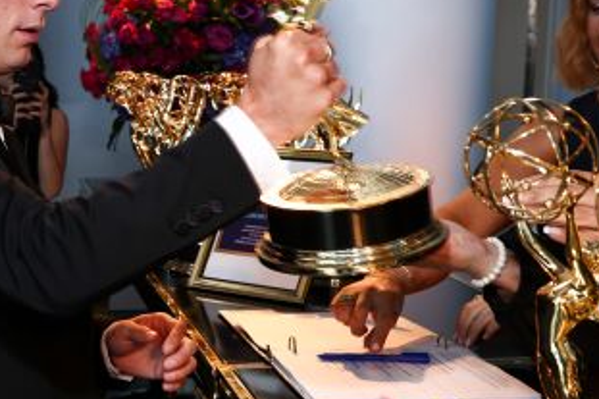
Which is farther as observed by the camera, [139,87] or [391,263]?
[139,87]

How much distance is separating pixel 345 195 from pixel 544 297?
0.21m

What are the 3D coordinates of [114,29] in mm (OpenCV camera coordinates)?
(-473, -433, 3029)

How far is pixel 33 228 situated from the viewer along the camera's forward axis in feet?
4.20

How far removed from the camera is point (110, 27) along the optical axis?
3.06m

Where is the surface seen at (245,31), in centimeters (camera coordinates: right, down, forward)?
(-13, -41, 295)

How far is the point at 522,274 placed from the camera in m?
1.96

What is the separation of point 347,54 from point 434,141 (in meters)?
0.31

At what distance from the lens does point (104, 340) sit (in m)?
1.82

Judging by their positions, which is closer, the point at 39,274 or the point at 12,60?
the point at 39,274

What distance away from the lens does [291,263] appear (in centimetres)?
119

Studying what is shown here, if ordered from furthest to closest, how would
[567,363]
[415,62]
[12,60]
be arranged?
[415,62], [12,60], [567,363]

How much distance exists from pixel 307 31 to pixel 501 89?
668 centimetres

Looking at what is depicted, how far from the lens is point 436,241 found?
3.91 ft

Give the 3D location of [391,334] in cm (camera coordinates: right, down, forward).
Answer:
(16, 24, 209)

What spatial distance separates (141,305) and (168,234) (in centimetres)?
573

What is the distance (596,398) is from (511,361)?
0.88 ft

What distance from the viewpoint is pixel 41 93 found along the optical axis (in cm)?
501

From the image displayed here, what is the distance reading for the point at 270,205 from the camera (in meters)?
1.21

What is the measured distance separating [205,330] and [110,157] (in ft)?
16.6

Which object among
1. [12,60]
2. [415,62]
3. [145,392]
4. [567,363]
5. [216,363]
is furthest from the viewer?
[145,392]

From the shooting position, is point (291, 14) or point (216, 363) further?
point (216, 363)

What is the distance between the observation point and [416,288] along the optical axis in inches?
83.2
